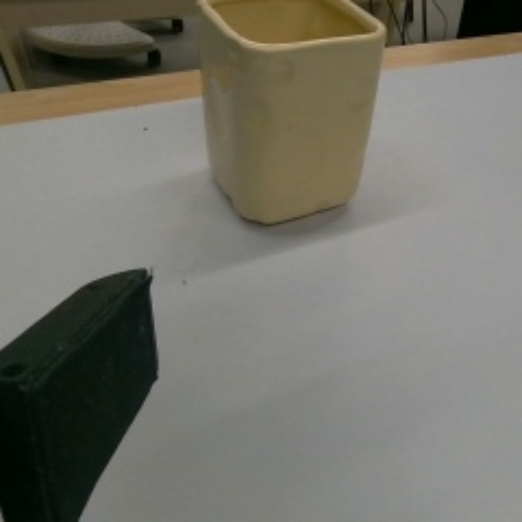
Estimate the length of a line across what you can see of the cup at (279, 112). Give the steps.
True size ≈ 9.4 cm
Opposite edges: (205, 112), (373, 112)
Size in pixels = 373 - 205 = 168 px
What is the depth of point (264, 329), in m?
0.23
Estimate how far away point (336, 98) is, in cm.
23.9
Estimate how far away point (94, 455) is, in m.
0.07
